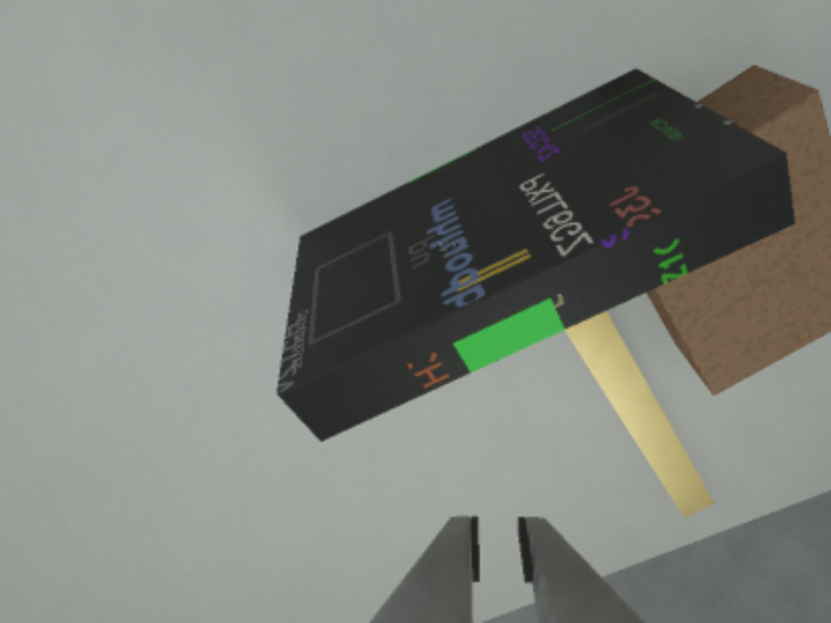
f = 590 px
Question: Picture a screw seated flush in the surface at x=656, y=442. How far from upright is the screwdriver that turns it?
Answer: 0 degrees

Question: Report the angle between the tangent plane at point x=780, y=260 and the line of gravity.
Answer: 90 degrees

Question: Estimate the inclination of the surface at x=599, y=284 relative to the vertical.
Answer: 90 degrees

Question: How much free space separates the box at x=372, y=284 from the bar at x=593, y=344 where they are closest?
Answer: 6.0 cm

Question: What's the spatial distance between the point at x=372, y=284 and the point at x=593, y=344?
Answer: 15.7 cm

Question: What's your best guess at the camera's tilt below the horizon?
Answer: 55 degrees

